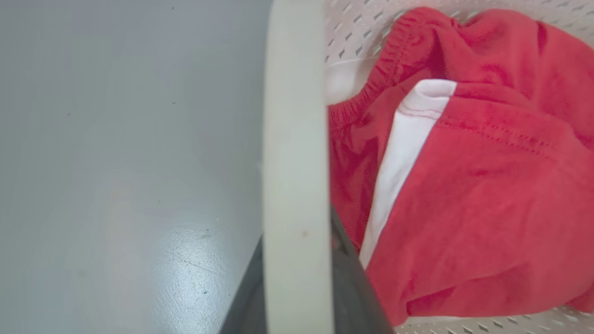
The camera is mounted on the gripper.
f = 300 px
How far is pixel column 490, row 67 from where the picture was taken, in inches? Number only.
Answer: 5.4
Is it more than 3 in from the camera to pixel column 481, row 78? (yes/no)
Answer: yes
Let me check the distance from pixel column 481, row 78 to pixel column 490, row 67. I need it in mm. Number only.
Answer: 8
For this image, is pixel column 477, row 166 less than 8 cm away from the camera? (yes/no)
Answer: no
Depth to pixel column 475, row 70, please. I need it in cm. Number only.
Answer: 13.6
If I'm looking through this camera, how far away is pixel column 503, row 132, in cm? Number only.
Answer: 12.7
